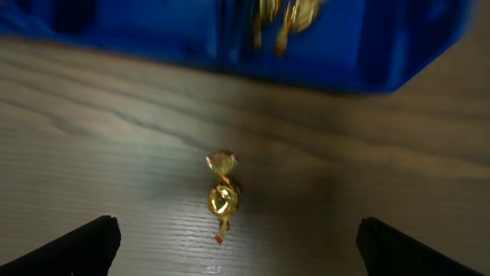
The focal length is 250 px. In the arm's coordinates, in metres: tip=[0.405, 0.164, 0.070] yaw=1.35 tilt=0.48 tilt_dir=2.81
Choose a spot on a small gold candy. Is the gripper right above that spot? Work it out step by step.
Small gold candy: at (220, 196)
Spot straight below the gripper: (238, 180)
Error right in the picture ~ -0.012 m
Error up in the picture ~ -0.010 m
Picture right, in the arm's axes = (cos(yaw), sin(yaw)) = (cos(1.35), sin(1.35)) = (0.219, 0.976)
Picture up, in the arm's axes = (-sin(yaw), cos(yaw)) = (-0.976, 0.219)
Move = error right * picture right + error up * picture up = -0.012 * (0.219, 0.976) + (-0.010) * (-0.976, 0.219) = (0.007, -0.014) m
Target = tip + move = (0.405, 0.164) + (0.007, -0.014) = (0.412, 0.150) m
Distance to move = sqrt(0.007**2 + (-0.014)**2) = 0.016 m
Lined up (within 0.02 m)? 0.016 < 0.02, so yes
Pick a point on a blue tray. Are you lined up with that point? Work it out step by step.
Blue tray: at (367, 54)
Spot straight below the gripper: (238, 180)
Error right in the picture ~ 0.083 m
Error up in the picture ~ 0.088 m
Picture right, in the arm's axes = (cos(yaw), sin(yaw)) = (cos(1.35), sin(1.35)) = (0.219, 0.976)
Picture up, in the arm's axes = (-sin(yaw), cos(yaw)) = (-0.976, 0.219)
Move = error right * picture right + error up * picture up = 0.083 * (0.219, 0.976) + 0.088 * (-0.976, 0.219) = (-0.068, 0.100) m
Target = tip + move = (0.405, 0.164) + (-0.068, 0.100) = (0.337, 0.264) m
Distance to move = sqrt((-0.068)**2 + 0.100**2) = 0.121 m
Lined up (within 0.02 m)? 0.121 >= 0.02, so no
